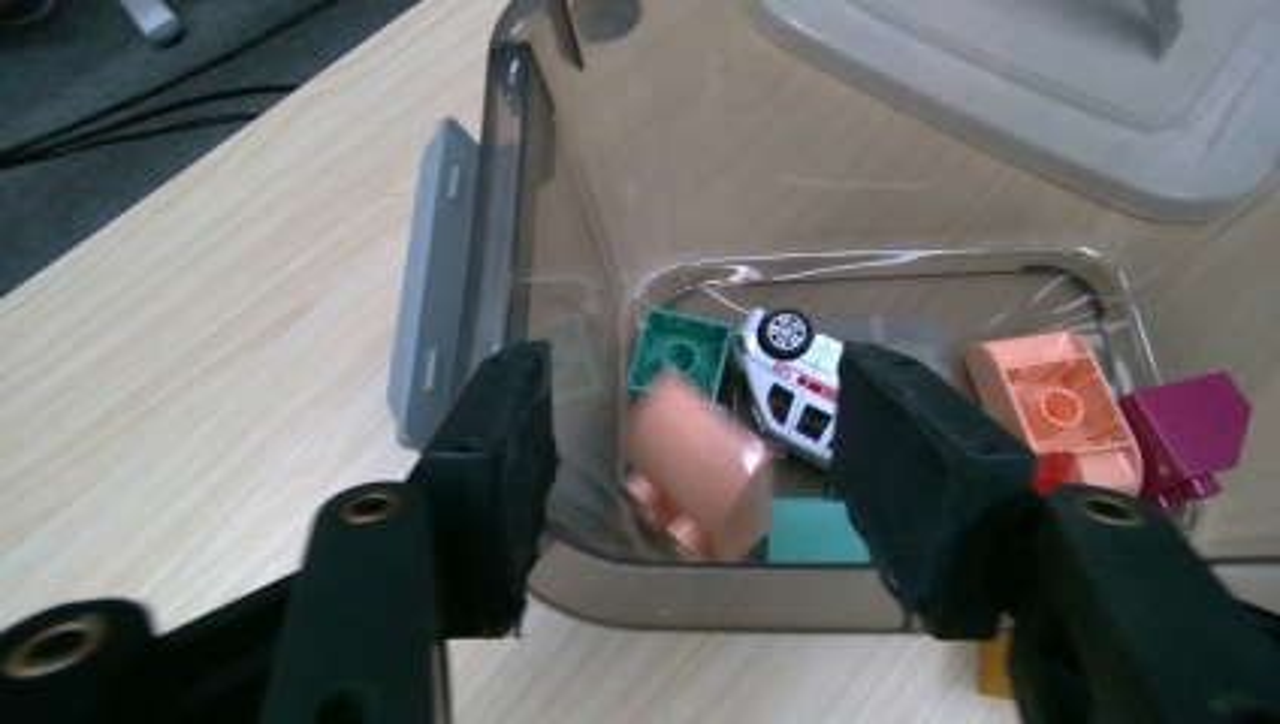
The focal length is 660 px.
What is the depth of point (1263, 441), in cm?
23.0
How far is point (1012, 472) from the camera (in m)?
0.070
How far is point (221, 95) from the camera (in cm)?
123.3
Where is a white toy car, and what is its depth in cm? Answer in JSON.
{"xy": [789, 354], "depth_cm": 20.8}
